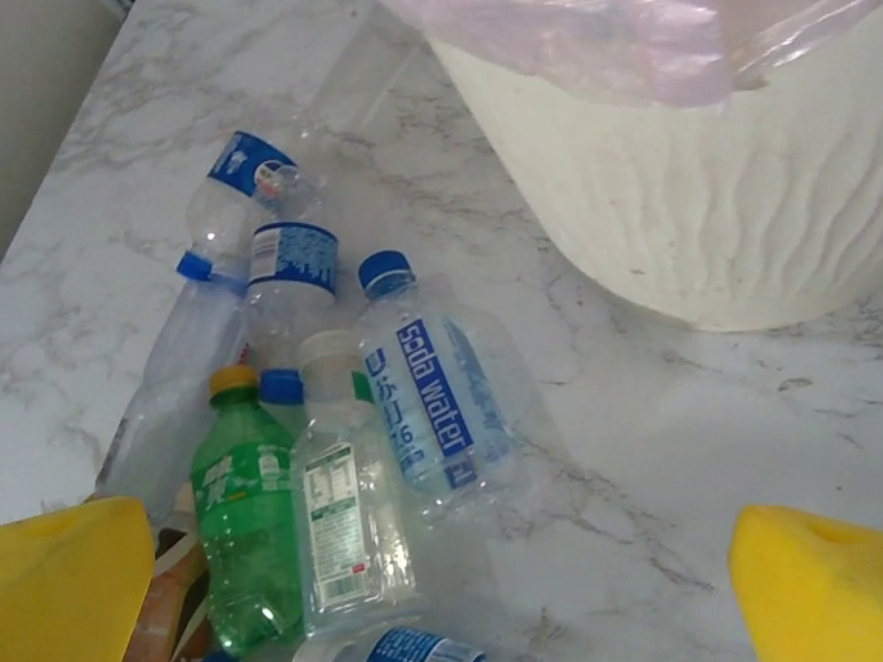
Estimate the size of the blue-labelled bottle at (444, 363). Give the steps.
Physical size ≈ 12.1 cm
Opposite edges: (419, 288), (489, 497)
Size in the image = √((489 − 419)² + (497 − 288)²) = 220 px
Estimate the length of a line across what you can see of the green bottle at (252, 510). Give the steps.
Physical size ≈ 5.3 cm
Opposite edges: (197, 513), (292, 508)
Size in the image = √((292 − 197)² + (513 − 508)²) = 95 px
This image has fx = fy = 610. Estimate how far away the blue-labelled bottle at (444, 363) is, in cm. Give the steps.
Distance = focal length × physical size / size in the image = 610 × 12.1 / 220 = 33.5 cm
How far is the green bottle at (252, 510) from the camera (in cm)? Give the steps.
Distance = focal length × physical size / size in the image = 610 × 5.3 / 95 = 34.0 cm
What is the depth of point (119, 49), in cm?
67.9
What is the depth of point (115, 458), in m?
0.37
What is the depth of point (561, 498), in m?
0.32
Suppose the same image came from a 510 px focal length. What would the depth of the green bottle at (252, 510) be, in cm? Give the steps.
Distance = focal length × physical size / size in the image = 510 × 5.3 / 95 = 28.5 cm
